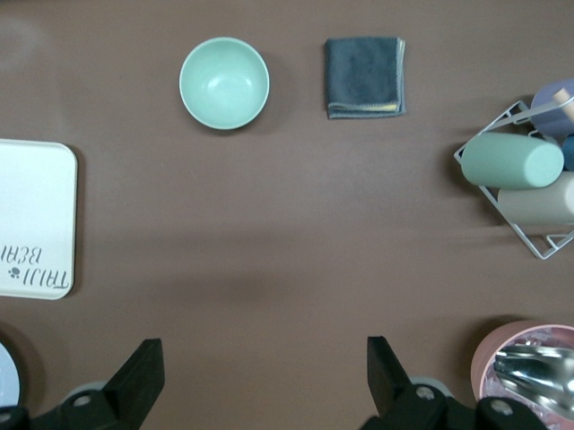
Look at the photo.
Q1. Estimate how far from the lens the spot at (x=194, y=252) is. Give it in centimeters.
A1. Around 58.6 cm.

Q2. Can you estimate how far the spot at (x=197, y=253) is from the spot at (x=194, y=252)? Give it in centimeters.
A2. Straight line: 0.6 cm.

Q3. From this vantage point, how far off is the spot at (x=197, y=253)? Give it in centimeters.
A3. Estimated at 58.6 cm.

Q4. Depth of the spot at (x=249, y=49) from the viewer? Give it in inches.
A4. Its depth is about 20.5 in.

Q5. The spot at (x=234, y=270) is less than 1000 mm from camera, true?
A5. yep

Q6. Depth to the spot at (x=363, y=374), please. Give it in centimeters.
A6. It's 58.7 cm away.

